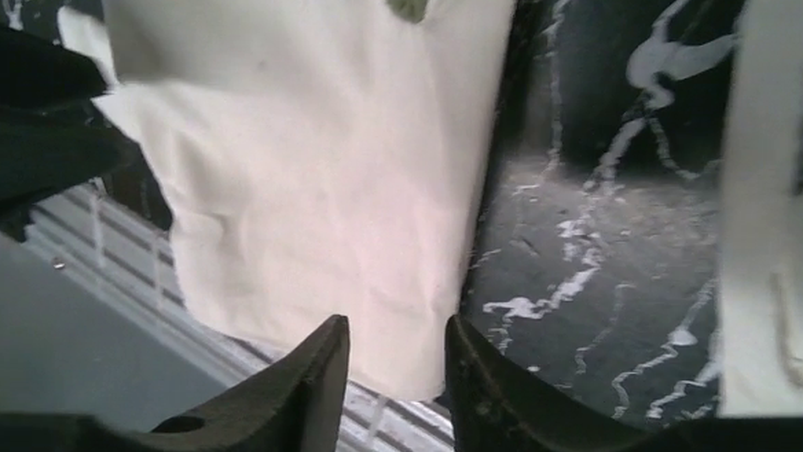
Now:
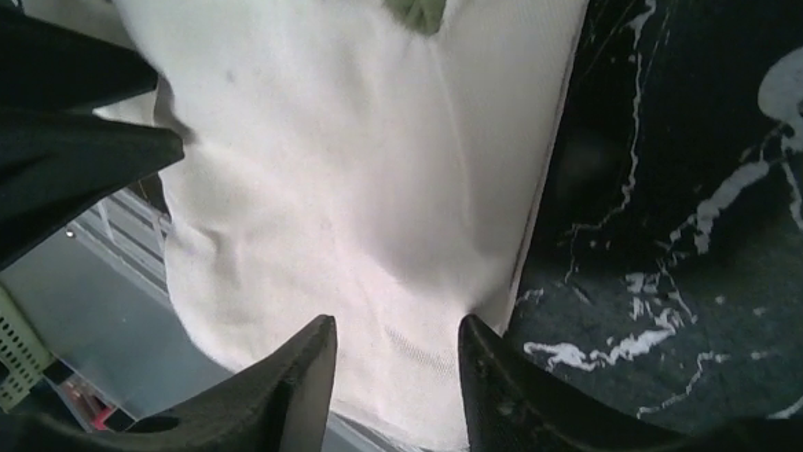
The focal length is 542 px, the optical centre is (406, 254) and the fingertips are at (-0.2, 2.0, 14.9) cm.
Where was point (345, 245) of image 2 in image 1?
[338, 213]
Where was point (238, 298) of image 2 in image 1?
[242, 272]
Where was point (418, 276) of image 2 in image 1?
[401, 233]
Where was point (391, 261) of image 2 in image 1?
[377, 224]
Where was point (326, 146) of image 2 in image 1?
[328, 125]
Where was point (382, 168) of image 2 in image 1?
[374, 140]
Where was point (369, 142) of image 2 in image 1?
[366, 122]
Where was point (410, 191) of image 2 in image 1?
[397, 159]
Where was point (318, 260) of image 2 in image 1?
[313, 230]
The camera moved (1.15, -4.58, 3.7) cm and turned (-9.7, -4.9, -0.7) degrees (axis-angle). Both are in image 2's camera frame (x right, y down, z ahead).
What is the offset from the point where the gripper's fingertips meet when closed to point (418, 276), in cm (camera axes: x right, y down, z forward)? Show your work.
In image 1: (401, 233)
Lens distortion: small
Without the rotation = (401, 233) rotated by (9.7, 4.9, 0.7) degrees = (449, 140)
Shift in y = 140 - 276 = -136 px
Pixels from centre = 140 - 254 = -114 px
Depth = (focal length × move down - pixels from centre × move ahead) / shift = (542 × (-4.58) - (-114) × 3.7) / (-136) = (-2482.36 - (-421.8)) / (-136) = -2060.56 / (-136) = 15.2 cm
Right of the camera = (x - centre x) × depth / focal length = (418 - 406) × 15.2 / 542 = 0.3 cm
Down from the camera = (y - centre y) × depth / focal length = (276 - 254) × 15.2 / 542 = 0.6 cm
From the fingertips = (right, down, depth) - fingertips = (0.3, 0.6, 15.2) - (-0.2, 2.0, 14.9) = (0.5, -1.4, 0.3) cm
Is that point where the fingertips would close? maybe
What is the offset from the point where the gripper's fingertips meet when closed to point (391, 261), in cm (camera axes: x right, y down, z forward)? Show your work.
In image 1: (377, 224)
Lens distortion: small
Without the rotation = (377, 224) rotated by (9.7, 4.9, 0.7) degrees = (424, 130)
Shift in y = 130 - 261 = -131 px
Pixels from centre = 130 - 254 = -124 px
Depth = (focal length × move down - pixels from centre × move ahead) / shift = (542 × (-4.58) - (-124) × 3.7) / (-131) = (-2482.36 - (-458.8)) / (-131) = -2023.56 / (-131) = 15.4 cm
Right of the camera = (x - centre x) × depth / focal length = (391 - 406) × 15.4 / 542 = -0.4 cm
Down from the camera = (y - centre y) × depth / focal length = (261 - 254) × 15.4 / 542 = 0.2 cm
From the fingertips = (right, down, depth) - fingertips = (-0.4, 0.2, 15.4) - (-0.2, 2.0, 14.9) = (-0.2, -1.8, 0.5) cm
Is that point where the fingertips would close? no
